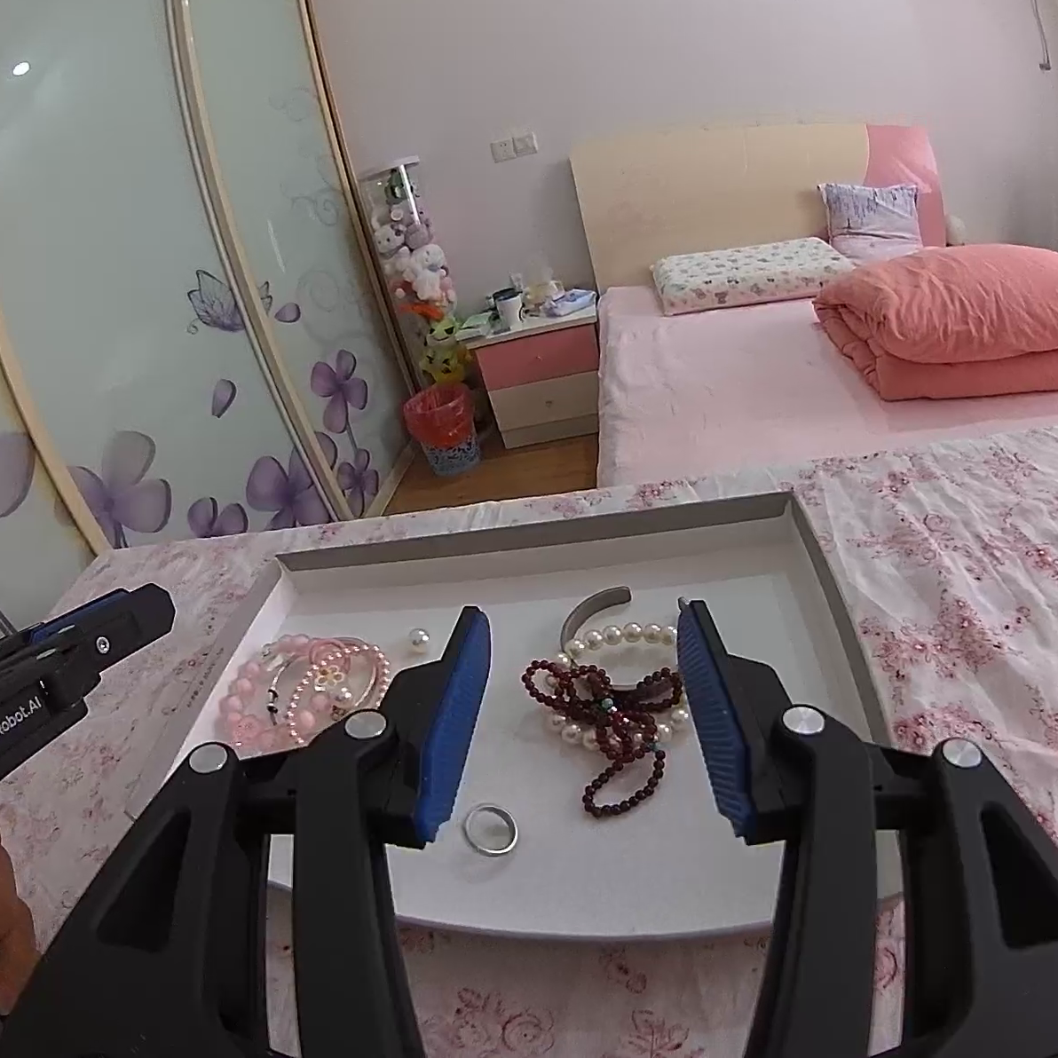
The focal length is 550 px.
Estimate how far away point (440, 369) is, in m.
2.077
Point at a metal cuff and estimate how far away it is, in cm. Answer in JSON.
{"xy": [595, 605], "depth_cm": 27.0}
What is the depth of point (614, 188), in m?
1.832
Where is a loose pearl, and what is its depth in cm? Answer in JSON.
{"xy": [417, 636], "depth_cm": 27.1}
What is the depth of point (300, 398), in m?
1.516
